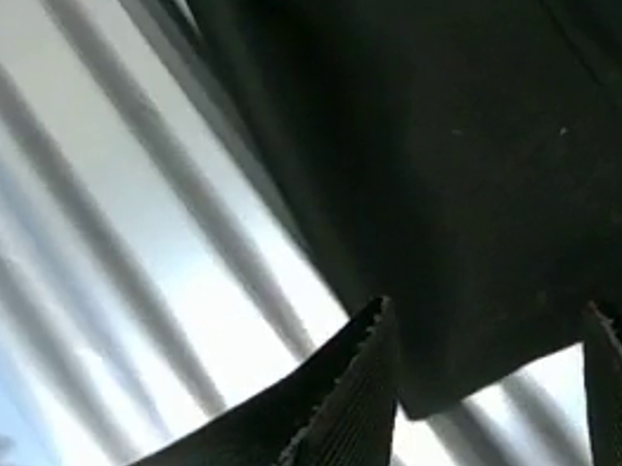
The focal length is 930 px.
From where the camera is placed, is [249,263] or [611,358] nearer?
[611,358]

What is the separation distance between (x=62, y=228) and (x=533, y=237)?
131 mm

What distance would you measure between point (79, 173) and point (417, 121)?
3.88 inches

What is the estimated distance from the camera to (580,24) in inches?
8.18

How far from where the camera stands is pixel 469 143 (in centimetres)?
22.1

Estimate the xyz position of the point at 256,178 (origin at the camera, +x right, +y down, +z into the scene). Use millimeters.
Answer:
(-14, -15, 250)

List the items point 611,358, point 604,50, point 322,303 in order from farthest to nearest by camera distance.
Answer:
1. point 322,303
2. point 604,50
3. point 611,358

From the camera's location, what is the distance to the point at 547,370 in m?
0.222

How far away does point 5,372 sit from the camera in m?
0.277

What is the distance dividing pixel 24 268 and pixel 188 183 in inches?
2.11

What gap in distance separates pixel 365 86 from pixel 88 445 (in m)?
0.126

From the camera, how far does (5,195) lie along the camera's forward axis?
27.5 cm

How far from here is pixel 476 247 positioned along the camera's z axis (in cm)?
22.1

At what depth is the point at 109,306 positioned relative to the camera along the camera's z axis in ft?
0.871

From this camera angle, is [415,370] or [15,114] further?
[15,114]

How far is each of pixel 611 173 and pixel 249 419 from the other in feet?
0.444

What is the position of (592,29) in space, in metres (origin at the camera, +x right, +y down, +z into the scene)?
(0.065, -0.048, 0.207)

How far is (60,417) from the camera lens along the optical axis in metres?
0.271

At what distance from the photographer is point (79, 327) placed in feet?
0.881

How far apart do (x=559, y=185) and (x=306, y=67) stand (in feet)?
0.217

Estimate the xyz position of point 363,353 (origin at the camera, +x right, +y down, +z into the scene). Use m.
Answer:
(0.007, 0.015, 0.121)

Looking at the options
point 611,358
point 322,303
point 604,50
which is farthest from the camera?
point 322,303

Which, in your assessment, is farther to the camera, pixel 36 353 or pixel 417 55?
pixel 36 353
